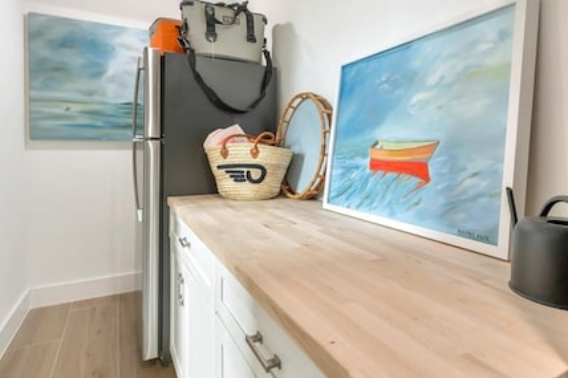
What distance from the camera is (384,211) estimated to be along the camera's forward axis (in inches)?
43.2

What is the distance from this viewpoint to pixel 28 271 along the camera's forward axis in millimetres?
2612

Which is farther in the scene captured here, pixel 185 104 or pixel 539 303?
pixel 185 104

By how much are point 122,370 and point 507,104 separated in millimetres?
2070

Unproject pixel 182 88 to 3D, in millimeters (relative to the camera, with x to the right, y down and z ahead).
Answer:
(-530, -542, 1804)

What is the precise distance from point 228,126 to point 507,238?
1526mm

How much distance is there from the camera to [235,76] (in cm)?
197

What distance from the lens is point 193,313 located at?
1.27 m

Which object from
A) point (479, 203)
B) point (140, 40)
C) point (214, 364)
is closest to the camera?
point (479, 203)

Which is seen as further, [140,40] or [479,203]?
[140,40]

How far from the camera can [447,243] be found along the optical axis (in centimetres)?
87

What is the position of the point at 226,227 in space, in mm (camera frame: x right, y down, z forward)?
(-173, 113, 1089)

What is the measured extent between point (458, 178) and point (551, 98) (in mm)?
281

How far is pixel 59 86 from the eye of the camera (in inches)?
99.8

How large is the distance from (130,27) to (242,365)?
9.03ft

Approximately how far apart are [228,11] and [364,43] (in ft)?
3.26

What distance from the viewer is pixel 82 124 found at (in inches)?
103

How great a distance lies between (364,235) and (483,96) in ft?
1.60

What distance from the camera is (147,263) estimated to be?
5.88 feet

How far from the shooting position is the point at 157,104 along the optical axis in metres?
1.74

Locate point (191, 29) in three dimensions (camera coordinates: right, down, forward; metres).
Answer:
(-0.50, -0.89, 1.85)

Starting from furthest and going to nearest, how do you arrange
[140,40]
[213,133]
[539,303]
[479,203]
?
[140,40], [213,133], [479,203], [539,303]

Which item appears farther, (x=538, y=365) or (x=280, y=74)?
(x=280, y=74)
